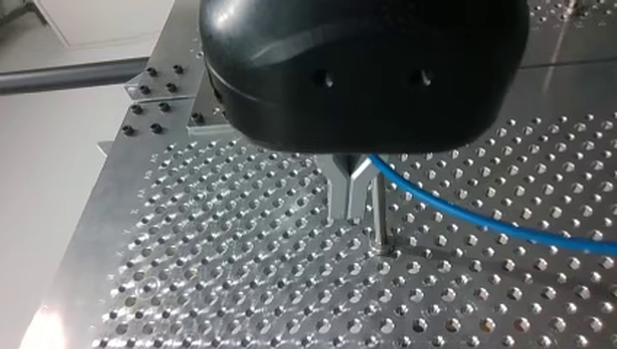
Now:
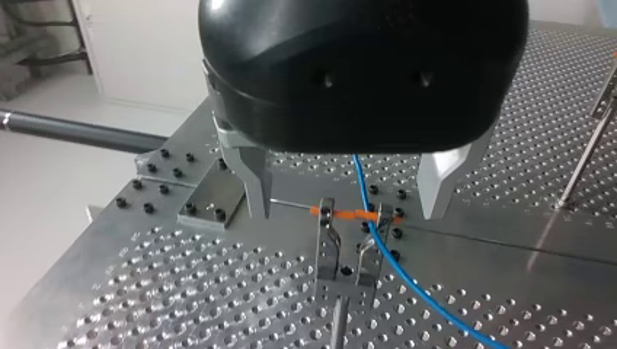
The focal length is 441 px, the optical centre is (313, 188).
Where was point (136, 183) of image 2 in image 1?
[135, 109]
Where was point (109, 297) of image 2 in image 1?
[150, 217]
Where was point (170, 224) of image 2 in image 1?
[184, 138]
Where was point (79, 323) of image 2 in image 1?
[131, 246]
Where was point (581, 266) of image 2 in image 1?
[600, 69]
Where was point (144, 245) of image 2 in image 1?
[166, 163]
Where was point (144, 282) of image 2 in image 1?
[178, 196]
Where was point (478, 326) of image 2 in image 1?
[508, 151]
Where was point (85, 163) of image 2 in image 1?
[74, 118]
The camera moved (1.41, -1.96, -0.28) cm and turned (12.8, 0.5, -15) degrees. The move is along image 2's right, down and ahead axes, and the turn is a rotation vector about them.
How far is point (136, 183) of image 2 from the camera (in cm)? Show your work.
Match in image 1: (135, 109)
Lens distortion: small
Without the rotation = (135, 109) rotated by (-12.8, -0.5, 15) degrees = (148, 164)
Shift in y = 164 - 183 = -19 px
Pixels from centre = 164 - 188 = -24 px
Depth = (focal length × move down - pixels from centre × move ahead) / shift = (441 × (-1.96) - (-24) × (-0.28)) / (-19) = (-864.36 - 6.72) / (-19) = -871.08 / (-19) = 45.8 cm
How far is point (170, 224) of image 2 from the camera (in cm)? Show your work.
Match in image 1: (184, 138)
Lens distortion: small
Without the rotation = (184, 138) rotated by (-12.8, -0.5, 15) degrees = (185, 204)
Shift in y = 204 - 224 = -20 px
Pixels from centre = 204 - 188 = 16 px
Depth = (focal length × move down - pixels from centre × move ahead) / shift = (441 × (-1.96) - 16 × (-0.28)) / (-20) = (-864.36 - (-4.48)) / (-20) = -859.88 / (-20) = 43.0 cm
